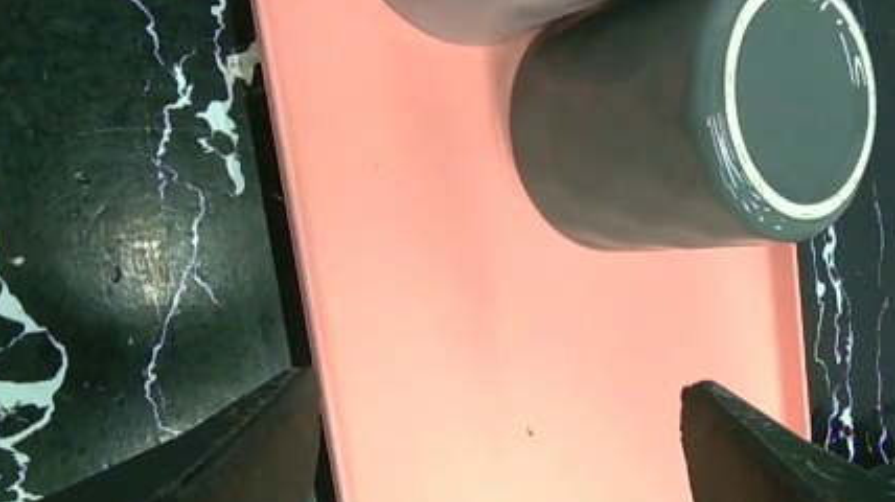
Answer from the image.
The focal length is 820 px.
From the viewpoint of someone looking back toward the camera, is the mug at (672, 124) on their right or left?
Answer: Left.
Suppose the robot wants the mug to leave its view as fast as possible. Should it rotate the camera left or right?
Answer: Left.
